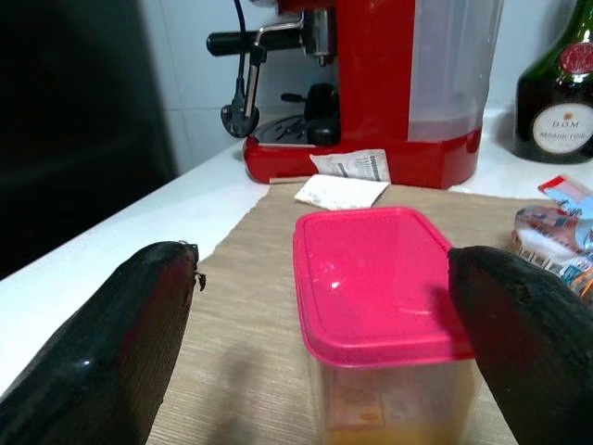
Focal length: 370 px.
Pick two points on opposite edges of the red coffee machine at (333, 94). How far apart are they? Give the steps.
Physical size ~ 27.2 cm
Edge pixels: (235, 94), (486, 94)
Size in the image = 486 - 235 = 251 px
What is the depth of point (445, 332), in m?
0.105
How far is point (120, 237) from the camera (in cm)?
32.4
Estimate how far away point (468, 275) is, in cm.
9.2
